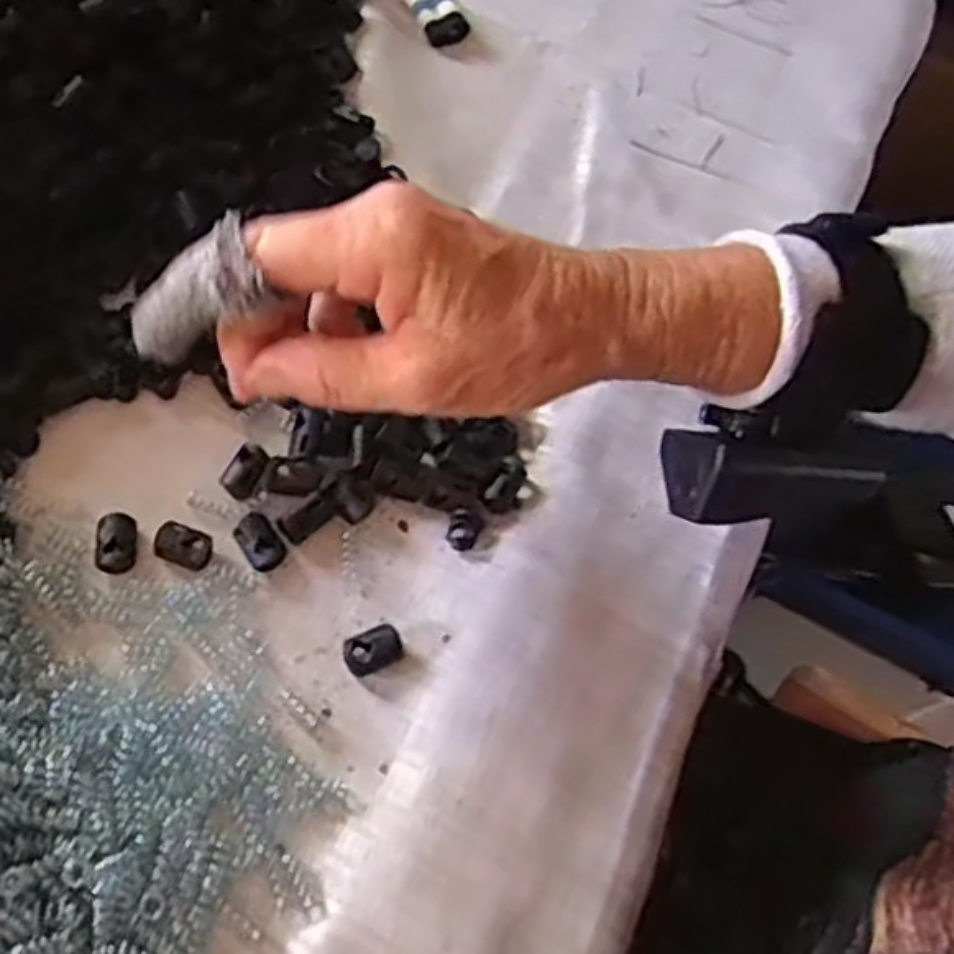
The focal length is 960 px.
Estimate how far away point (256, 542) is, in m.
0.344
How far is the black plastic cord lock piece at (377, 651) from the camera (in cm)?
33.1
